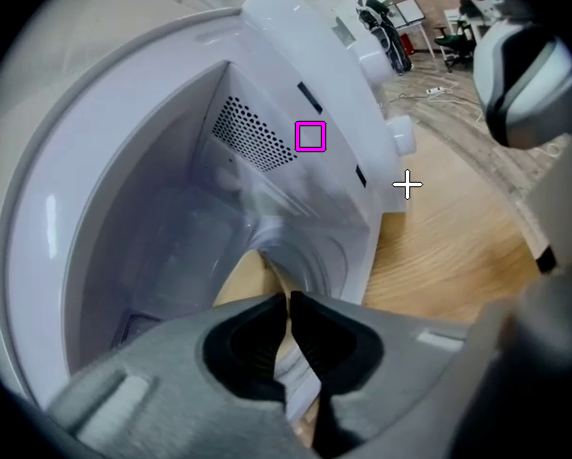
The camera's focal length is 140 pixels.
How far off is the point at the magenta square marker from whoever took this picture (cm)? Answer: 7cm or so.
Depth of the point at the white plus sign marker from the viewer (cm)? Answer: I'd say 17cm.
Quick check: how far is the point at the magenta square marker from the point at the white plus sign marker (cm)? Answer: Somewhere around 19cm.
